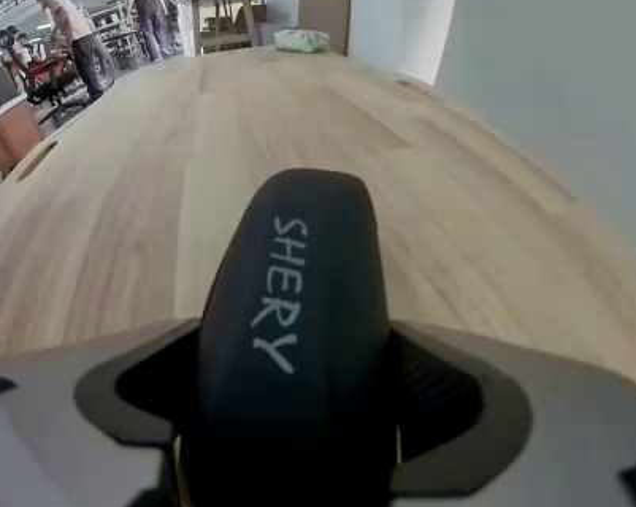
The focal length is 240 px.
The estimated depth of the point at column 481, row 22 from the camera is 0.324 meters.
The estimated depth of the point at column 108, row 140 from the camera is 0.231 meters.
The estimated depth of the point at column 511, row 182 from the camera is 0.200 meters.
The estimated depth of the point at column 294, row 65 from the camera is 0.434 meters.
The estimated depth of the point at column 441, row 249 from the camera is 0.152 meters.
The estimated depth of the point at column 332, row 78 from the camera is 0.373 meters.
